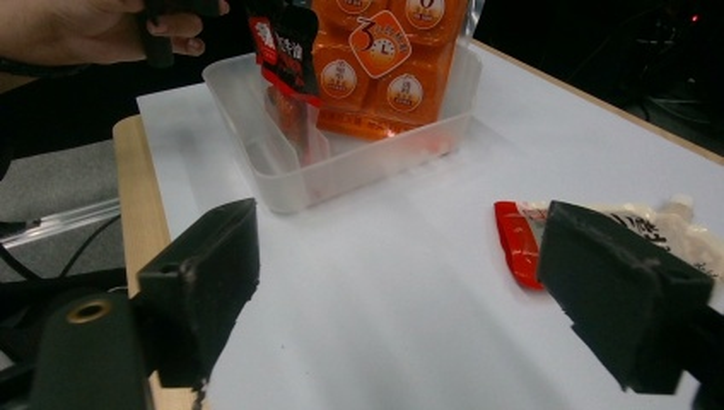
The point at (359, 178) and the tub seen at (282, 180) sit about 8 centimeters from each other.
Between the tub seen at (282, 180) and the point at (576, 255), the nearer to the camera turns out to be the point at (576, 255).
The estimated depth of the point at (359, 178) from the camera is 34 centimeters.
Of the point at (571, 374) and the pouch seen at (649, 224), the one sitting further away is the pouch seen at (649, 224).
